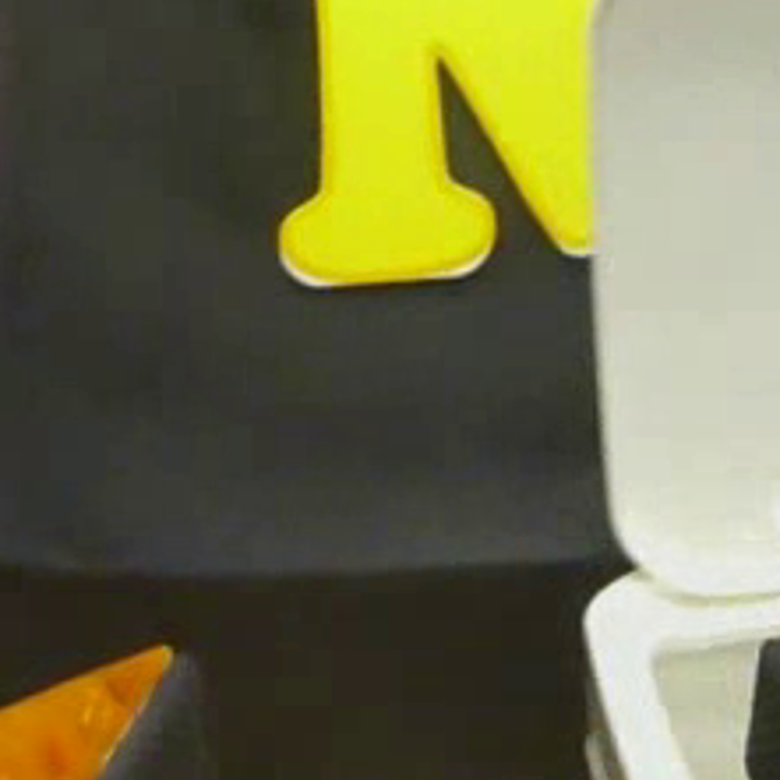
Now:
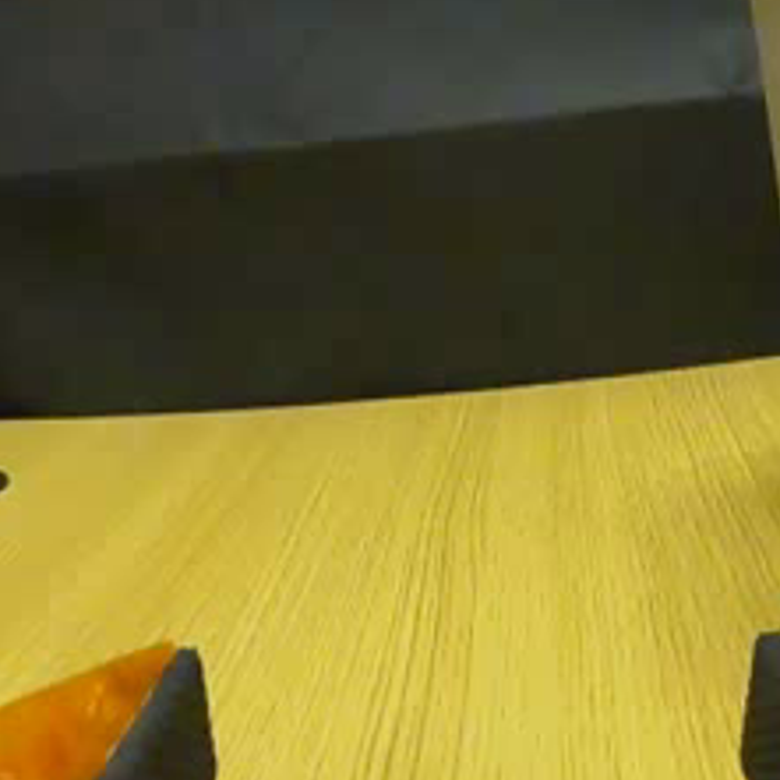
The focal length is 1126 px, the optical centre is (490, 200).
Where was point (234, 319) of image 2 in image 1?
hidden
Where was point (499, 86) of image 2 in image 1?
[330, 524]
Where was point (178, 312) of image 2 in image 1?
out of view
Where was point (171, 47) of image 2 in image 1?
out of view
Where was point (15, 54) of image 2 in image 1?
out of view
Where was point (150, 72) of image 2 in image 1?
out of view
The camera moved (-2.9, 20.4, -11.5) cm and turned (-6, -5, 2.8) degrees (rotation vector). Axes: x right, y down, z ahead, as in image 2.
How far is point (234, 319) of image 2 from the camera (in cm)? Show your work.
Match in image 1: hidden, so can't triangulate
Depth ~ 70.7 cm
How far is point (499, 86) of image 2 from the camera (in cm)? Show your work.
Match in image 1: (330, 524)
Lens distortion: too large to triangulate
Depth ~ 66.9 cm
